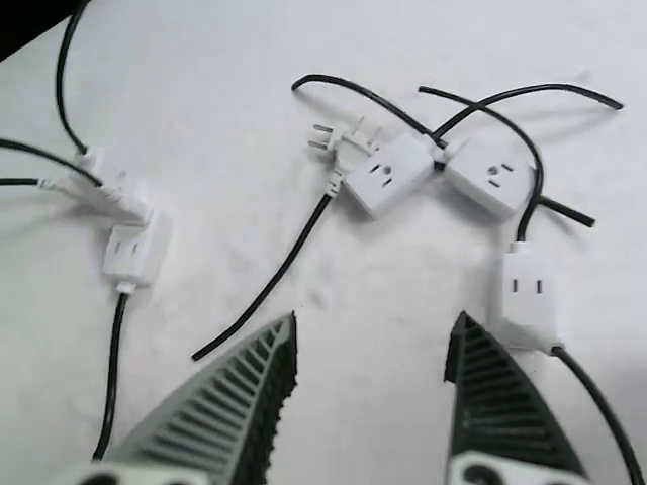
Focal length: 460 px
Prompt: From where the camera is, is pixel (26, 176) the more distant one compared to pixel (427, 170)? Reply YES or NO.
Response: YES

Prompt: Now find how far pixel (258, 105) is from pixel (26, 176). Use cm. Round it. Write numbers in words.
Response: seventeen centimetres

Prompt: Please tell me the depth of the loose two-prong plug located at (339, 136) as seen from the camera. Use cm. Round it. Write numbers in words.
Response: twenty-seven centimetres

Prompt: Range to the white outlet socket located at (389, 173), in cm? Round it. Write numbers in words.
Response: twenty-six centimetres

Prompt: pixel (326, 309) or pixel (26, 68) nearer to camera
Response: pixel (326, 309)

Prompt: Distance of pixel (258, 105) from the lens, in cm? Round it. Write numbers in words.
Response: thirty centimetres

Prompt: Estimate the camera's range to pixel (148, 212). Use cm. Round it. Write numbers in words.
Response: twenty-eight centimetres

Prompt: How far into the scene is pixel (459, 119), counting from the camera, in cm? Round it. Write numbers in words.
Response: twenty-seven centimetres

